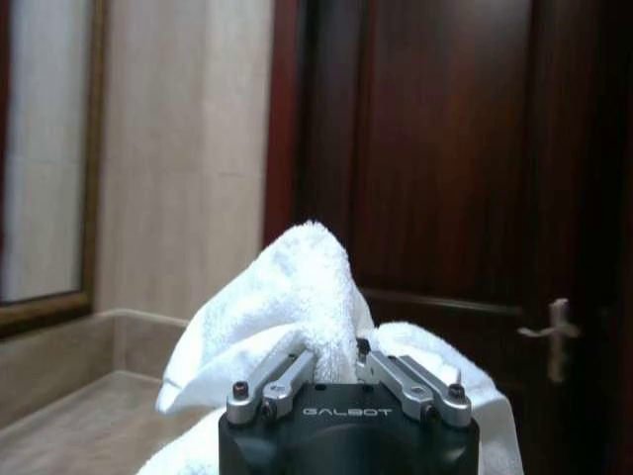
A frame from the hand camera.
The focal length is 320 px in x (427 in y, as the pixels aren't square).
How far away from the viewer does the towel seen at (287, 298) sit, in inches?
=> 7.9 inches
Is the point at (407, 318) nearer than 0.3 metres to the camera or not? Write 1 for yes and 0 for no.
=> 0
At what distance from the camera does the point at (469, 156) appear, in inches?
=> 30.3 inches
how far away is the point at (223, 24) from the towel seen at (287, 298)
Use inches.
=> 31.0 inches
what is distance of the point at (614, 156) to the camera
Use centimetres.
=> 67.2 centimetres
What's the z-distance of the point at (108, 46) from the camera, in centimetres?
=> 73.1 centimetres
